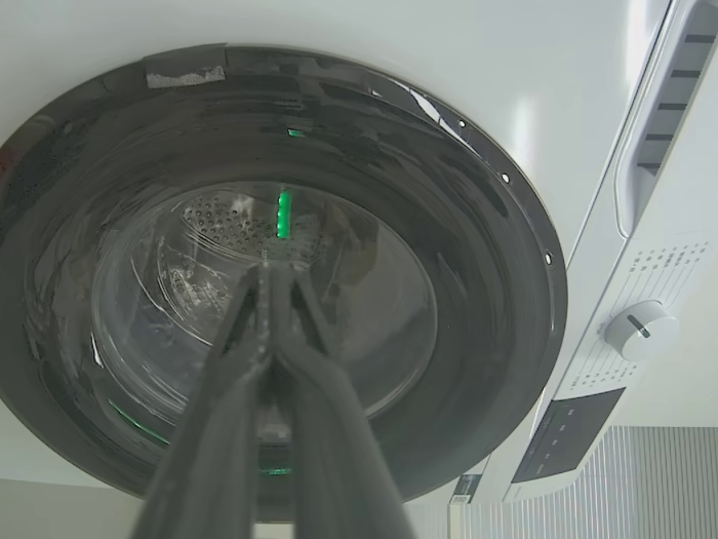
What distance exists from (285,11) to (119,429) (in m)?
0.422

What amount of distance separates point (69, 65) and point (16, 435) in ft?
1.576

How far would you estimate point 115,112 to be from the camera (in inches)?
11.93

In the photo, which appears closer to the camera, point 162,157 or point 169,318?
point 162,157

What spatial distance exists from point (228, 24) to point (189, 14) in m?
0.025

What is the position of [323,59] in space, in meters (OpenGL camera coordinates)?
(-0.022, 0.129, -0.303)

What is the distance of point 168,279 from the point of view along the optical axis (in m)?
0.466

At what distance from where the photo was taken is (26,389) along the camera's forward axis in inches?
16.93

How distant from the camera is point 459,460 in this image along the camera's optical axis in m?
0.519

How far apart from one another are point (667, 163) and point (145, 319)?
1.540 ft

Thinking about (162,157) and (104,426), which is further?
(104,426)

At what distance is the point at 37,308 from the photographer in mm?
393

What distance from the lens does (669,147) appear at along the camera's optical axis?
1.313ft

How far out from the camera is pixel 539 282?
1.352ft

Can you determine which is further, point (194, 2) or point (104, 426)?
point (104, 426)

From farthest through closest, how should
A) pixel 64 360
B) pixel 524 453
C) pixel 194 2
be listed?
pixel 524 453, pixel 64 360, pixel 194 2

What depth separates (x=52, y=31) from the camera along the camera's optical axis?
0.297 m

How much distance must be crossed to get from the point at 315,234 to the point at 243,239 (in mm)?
66

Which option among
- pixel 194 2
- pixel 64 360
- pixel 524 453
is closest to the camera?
pixel 194 2

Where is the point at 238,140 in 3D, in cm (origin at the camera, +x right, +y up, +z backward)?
(-8.2, 8.8, -33.1)

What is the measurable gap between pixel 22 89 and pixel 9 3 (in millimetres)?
56

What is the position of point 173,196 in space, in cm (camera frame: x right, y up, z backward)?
(-14.2, 5.6, -37.0)

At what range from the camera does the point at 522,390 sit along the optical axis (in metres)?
0.476
